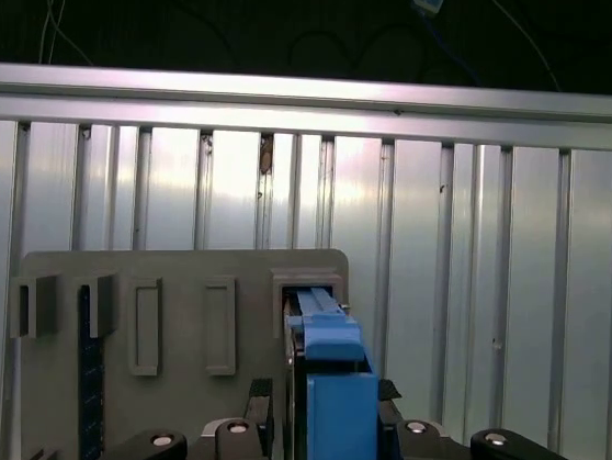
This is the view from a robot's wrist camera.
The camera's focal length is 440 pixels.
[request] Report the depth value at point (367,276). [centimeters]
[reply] 29 centimeters
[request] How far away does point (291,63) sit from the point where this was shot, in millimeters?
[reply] 1110 millimeters
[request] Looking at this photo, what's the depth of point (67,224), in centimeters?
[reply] 28 centimeters
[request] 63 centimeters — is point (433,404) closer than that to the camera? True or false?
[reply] True
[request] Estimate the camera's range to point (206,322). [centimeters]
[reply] 27 centimeters
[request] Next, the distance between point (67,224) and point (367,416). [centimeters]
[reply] 24 centimeters
